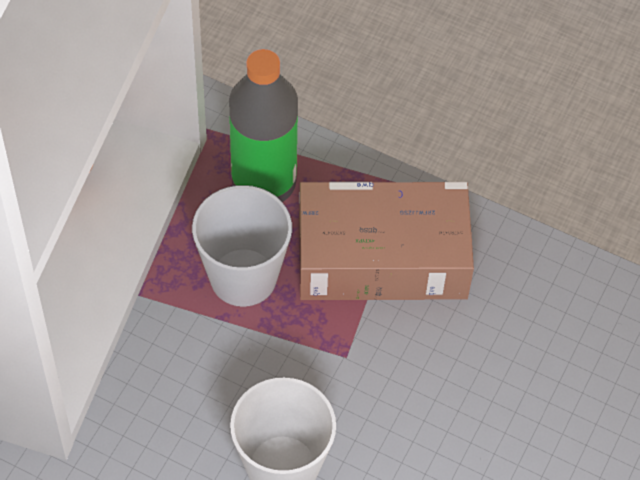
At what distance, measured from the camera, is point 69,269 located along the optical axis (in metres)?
1.670

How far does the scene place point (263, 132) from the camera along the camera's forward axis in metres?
1.620

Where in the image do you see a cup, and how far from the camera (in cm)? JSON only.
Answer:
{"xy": [283, 430], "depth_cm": 159.4}

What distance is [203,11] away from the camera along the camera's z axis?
112.82 inches

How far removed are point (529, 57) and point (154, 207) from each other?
1.258m

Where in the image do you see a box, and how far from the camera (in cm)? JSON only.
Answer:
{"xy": [385, 241], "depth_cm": 164.4}

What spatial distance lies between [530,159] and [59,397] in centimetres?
137.0

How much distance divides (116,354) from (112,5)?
13.86 inches

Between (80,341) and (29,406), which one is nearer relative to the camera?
(29,406)

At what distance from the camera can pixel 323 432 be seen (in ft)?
5.080

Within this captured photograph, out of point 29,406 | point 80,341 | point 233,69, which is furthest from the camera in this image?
point 233,69

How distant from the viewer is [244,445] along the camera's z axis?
5.108ft

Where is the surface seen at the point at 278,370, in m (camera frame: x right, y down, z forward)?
(-0.039, 0.121, 1.640)

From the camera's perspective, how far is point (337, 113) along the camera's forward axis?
9.082 ft

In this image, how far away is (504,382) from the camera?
163.9 centimetres

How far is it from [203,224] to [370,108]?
117.1 cm

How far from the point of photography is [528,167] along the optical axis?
2725 mm

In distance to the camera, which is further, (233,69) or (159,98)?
(233,69)

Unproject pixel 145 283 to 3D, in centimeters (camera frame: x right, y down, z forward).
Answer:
(-16.7, 4.2, 168.4)
